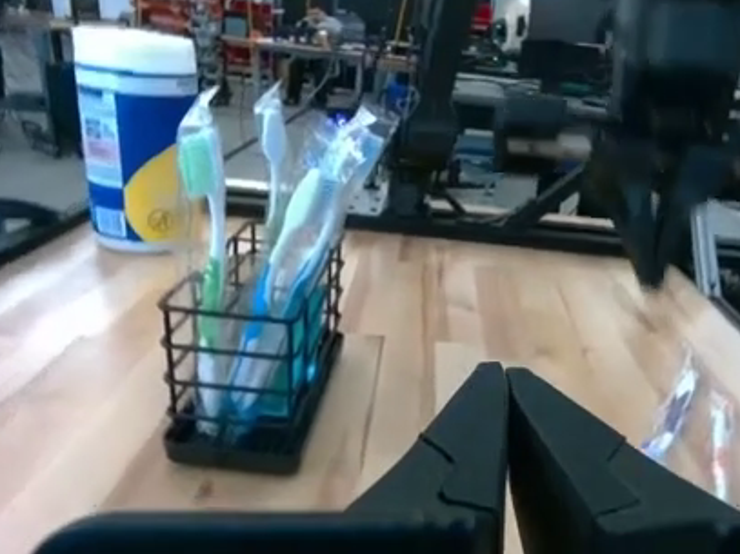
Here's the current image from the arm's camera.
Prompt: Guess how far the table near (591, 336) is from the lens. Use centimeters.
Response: 64.3

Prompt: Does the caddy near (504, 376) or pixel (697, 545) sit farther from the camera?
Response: caddy near (504, 376)

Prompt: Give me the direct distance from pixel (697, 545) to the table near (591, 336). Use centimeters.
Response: 65.1

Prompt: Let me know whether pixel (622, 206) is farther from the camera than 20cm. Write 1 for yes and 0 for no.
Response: 1

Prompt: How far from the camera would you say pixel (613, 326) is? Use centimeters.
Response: 67.2

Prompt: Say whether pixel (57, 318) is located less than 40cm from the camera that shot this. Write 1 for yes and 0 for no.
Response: 0

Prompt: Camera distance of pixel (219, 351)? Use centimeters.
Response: 40.0

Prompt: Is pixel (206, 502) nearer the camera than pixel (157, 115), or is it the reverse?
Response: pixel (206, 502)

